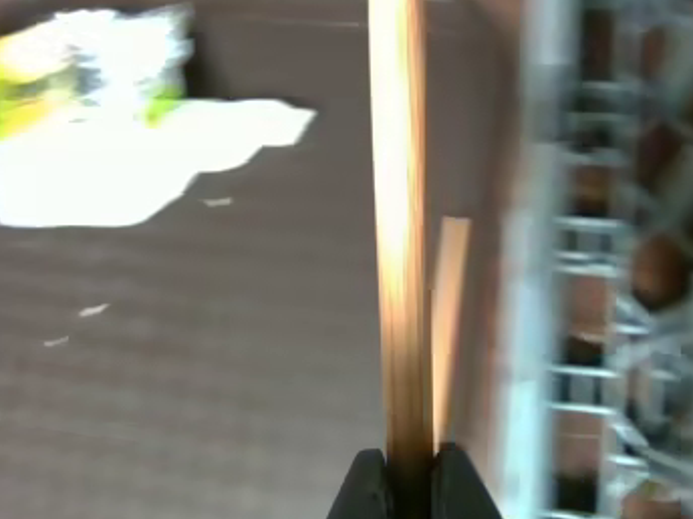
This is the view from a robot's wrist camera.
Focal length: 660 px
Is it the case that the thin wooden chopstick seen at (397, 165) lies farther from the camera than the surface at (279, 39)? no
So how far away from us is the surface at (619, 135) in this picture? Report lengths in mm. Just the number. 292
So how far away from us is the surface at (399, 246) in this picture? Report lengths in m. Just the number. 0.091
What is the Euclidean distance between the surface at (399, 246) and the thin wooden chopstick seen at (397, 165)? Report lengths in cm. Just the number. 1.1
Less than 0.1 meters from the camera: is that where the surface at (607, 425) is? no
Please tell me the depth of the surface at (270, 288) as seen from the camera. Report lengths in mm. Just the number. 330
